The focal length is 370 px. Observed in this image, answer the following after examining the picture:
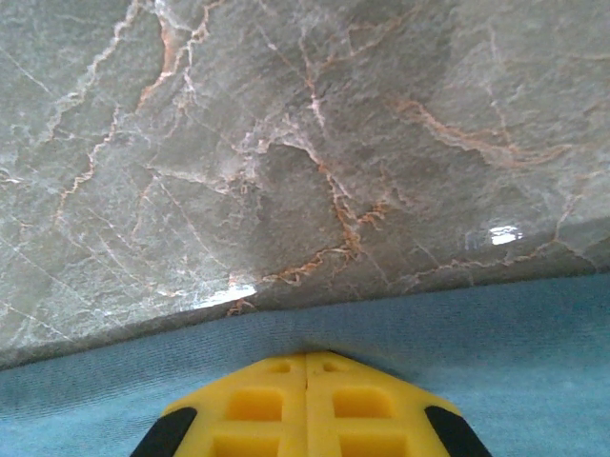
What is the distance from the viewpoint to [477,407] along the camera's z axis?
0.086 metres

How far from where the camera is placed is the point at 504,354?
0.243 feet

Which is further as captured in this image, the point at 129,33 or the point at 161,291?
the point at 161,291

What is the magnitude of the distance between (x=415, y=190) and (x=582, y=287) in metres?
0.039

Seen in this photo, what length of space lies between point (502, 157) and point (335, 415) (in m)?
0.054

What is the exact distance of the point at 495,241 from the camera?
0.074 meters

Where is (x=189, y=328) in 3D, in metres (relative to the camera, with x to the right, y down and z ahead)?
(-0.030, 0.026, 0.092)

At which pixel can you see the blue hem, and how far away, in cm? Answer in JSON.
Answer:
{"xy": [496, 324], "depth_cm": 7.4}

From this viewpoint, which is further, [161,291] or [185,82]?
[161,291]

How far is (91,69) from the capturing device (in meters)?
0.068

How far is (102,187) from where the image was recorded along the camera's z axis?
0.079 meters

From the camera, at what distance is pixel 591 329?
7.1 cm

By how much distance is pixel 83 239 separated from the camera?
85 millimetres

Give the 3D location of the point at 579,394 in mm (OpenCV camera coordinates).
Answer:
(58, 36, 79)

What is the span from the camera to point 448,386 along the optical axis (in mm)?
80

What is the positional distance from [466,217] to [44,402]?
0.379 ft

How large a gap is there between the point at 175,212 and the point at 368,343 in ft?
0.162
